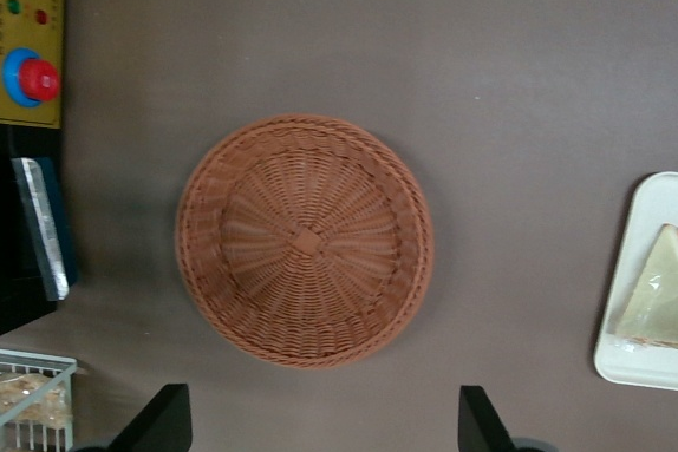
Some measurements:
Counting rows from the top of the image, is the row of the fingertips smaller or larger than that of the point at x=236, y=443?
The row number is smaller for the fingertips.
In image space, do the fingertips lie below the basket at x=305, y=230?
Yes.
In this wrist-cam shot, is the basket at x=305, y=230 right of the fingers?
no
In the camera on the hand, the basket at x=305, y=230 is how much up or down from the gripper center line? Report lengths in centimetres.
It's 0.5 centimeters up.
